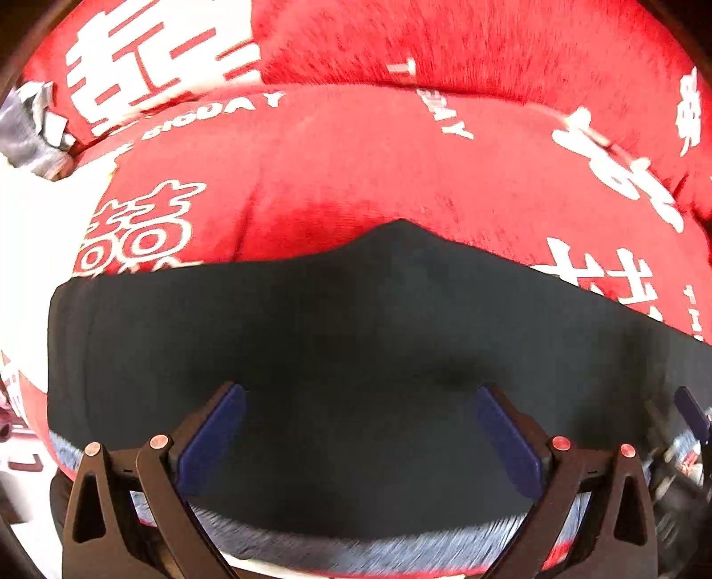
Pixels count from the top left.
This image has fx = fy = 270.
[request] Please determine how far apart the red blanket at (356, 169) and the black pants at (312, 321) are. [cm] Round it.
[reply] 14 centimetres.
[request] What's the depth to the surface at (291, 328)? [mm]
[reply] 139 millimetres.
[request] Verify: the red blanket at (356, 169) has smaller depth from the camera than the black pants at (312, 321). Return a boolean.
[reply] False
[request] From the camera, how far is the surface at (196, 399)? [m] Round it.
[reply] 0.13 metres.
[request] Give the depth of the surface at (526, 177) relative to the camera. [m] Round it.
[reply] 0.21 metres.
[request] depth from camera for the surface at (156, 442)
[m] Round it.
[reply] 0.06 metres.
